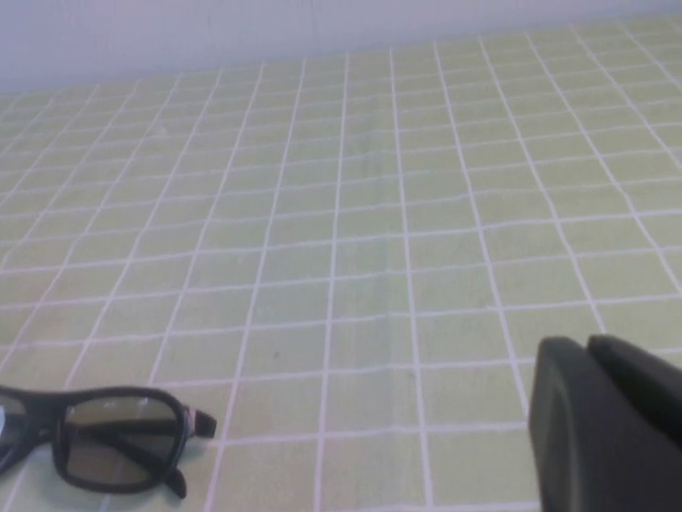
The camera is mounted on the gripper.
**Question:** The spot at (198, 277): less than 8 inches from camera?
**Answer:** No

**Question:** Between the spot at (227, 401) and the spot at (494, 18), how much farther out is the latter? No need to be exact. Don't use digits.
**Answer:** Fifteen inches

**Question:** Is the spot at (406, 128) or the spot at (449, 388) the nearer one?
**Answer:** The spot at (449, 388)

